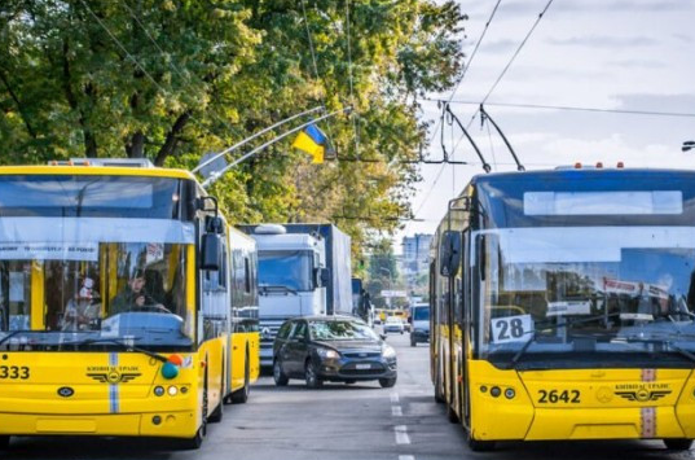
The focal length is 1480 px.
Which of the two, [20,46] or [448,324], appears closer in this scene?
[448,324]

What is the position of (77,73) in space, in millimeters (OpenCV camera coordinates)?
(-6120, -3543, 33459)

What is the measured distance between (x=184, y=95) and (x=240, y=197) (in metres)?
11.9

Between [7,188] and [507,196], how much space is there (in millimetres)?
4808

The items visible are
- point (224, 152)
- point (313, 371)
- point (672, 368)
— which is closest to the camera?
point (672, 368)

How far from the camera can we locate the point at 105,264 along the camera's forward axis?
14.2m

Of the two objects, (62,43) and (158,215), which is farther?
(62,43)

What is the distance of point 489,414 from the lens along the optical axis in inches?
526

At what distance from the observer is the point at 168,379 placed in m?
14.0

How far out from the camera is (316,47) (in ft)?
117

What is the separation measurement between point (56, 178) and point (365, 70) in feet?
70.9

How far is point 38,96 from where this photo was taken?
3444 centimetres

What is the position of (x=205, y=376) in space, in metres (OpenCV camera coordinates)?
(-1.50, 1.54, 15.49)

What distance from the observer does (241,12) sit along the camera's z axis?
31.4 metres

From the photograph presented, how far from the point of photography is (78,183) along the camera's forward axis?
14419 mm

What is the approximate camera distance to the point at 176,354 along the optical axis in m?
14.1

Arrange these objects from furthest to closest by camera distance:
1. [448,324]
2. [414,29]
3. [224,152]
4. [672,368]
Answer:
1. [414,29]
2. [224,152]
3. [448,324]
4. [672,368]

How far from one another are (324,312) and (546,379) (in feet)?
82.3

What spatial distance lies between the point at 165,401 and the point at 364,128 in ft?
94.3

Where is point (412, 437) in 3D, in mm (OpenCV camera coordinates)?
(744, 2380, 16950)

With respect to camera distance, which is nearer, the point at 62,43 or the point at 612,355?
the point at 612,355

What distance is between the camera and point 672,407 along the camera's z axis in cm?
1326

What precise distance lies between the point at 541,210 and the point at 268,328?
2234cm
